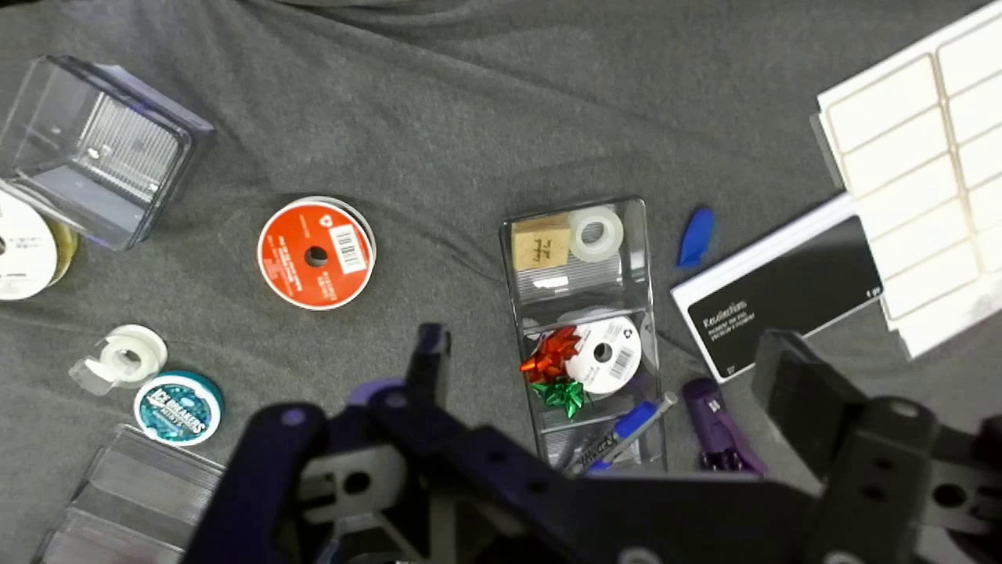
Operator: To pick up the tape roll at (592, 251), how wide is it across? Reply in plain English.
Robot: I'd estimate 2.0in.
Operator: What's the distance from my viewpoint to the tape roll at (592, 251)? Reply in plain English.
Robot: The tape roll at (592, 251) sits about 21.6in away.
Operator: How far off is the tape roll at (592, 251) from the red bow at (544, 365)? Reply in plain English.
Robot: 4.6in or so.
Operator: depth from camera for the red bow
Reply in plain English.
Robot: 21.3in, roughly.
